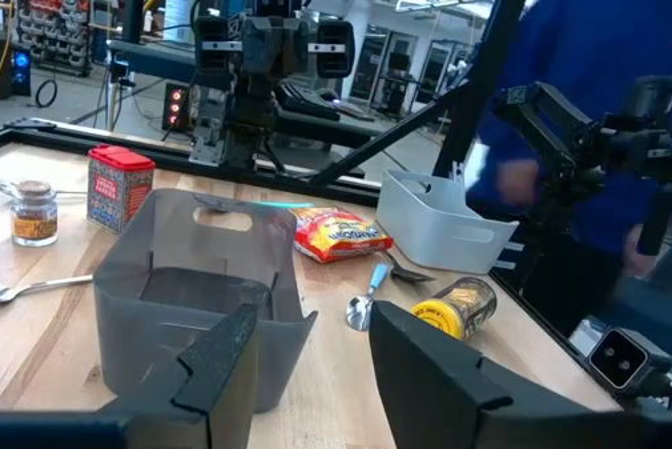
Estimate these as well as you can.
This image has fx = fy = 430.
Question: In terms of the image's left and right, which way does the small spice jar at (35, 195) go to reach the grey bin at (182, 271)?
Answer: right

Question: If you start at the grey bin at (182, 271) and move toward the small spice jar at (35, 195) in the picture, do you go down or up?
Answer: up

